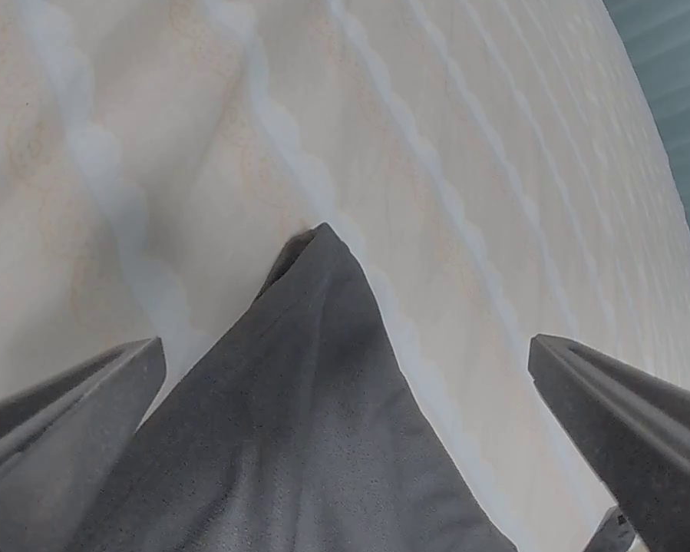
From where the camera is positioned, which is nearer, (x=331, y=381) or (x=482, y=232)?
(x=331, y=381)

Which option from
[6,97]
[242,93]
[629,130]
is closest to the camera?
[6,97]

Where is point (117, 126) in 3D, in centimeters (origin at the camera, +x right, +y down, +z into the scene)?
(-7.8, -4.6, 11.7)

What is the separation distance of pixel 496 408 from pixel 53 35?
0.286m

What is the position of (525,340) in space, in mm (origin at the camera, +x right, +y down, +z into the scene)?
(120, 48, 264)

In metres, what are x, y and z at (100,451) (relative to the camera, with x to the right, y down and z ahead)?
(-0.049, 0.039, 0.075)

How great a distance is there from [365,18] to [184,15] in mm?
110

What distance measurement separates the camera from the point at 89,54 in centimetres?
10.9

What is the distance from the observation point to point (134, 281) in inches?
4.83

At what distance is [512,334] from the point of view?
25.5 cm

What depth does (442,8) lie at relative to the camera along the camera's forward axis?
0.243 metres

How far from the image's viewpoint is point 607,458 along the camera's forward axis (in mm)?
69

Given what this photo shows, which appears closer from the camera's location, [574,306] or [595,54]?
[574,306]

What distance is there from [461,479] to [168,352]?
157 mm

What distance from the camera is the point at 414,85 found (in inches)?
8.41

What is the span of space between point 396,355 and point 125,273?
12.3cm

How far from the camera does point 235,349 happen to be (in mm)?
139

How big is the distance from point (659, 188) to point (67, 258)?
0.938 m

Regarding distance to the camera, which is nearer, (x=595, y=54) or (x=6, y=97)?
(x=6, y=97)

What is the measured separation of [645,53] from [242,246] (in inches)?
56.17

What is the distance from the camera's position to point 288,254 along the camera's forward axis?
0.158 meters

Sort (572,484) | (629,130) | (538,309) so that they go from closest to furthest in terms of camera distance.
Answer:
(538,309), (572,484), (629,130)

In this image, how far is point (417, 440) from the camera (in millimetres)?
183
